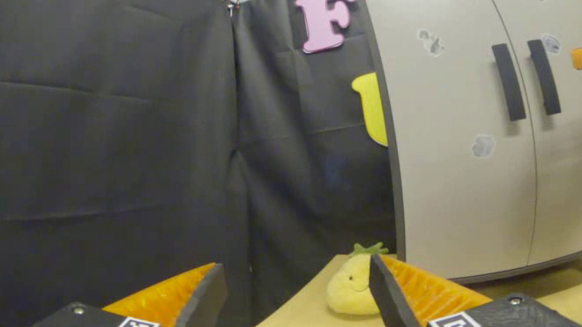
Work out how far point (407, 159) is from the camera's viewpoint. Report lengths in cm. 48.2 centimeters.
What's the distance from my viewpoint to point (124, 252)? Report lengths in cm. 71.4 centimeters.
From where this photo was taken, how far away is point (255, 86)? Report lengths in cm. 115.1 centimeters.
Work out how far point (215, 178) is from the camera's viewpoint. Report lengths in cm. 105.9 centimeters.
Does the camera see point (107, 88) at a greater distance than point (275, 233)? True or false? False.
